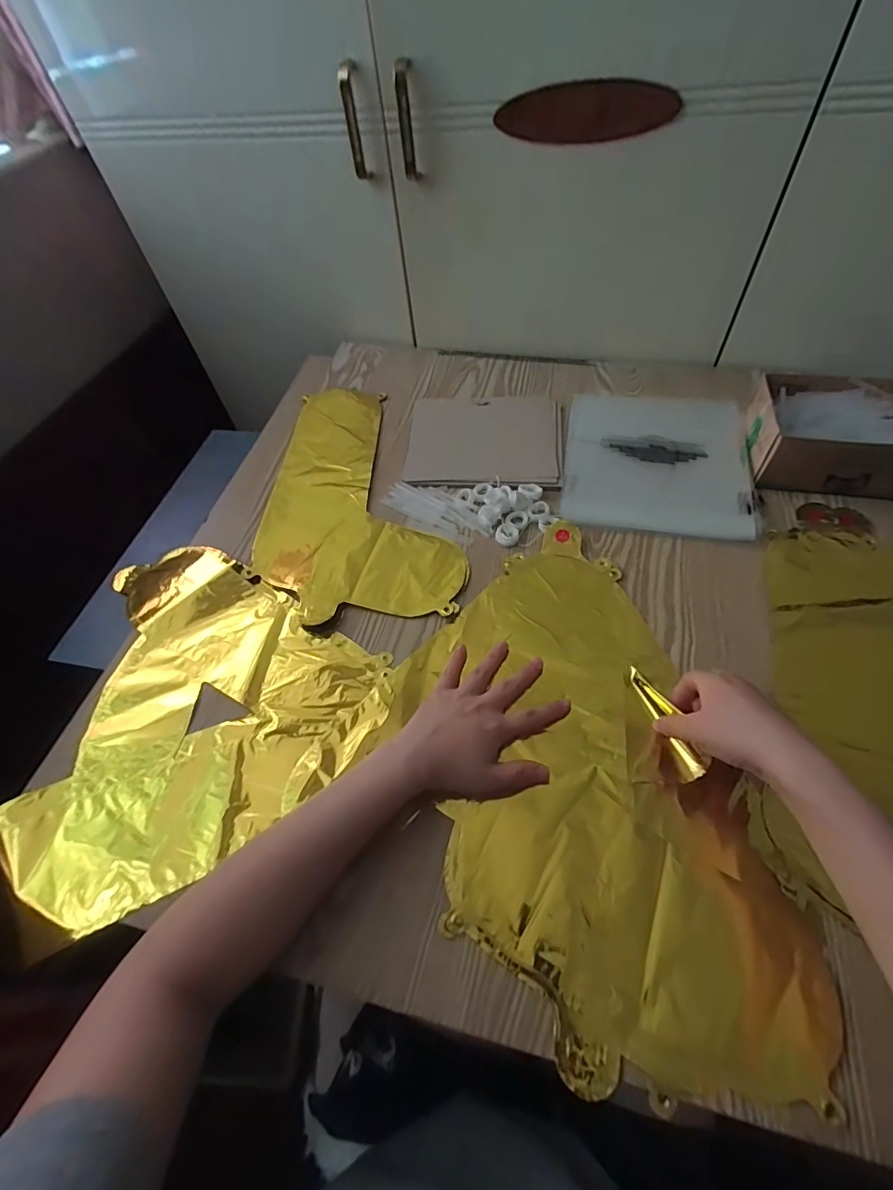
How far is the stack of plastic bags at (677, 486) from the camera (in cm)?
57.7
